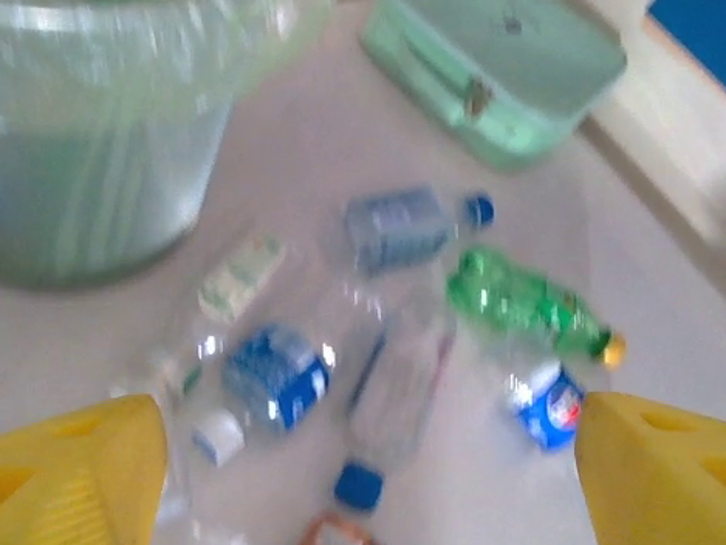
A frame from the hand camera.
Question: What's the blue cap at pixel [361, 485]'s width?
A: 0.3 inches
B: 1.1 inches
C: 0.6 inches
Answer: B

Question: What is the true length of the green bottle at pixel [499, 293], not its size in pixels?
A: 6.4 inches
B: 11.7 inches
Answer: A

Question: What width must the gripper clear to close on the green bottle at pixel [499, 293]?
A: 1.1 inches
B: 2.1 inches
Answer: B

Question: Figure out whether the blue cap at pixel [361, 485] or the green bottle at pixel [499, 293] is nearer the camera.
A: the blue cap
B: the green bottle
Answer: A

